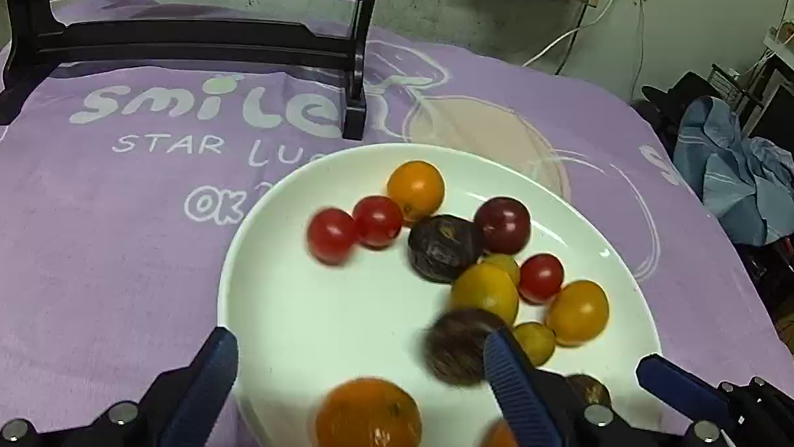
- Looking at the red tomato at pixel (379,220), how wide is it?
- 1.1 inches.
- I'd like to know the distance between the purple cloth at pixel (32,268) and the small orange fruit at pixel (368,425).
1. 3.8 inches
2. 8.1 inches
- 2
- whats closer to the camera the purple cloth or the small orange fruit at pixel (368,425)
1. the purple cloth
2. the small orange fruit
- 2
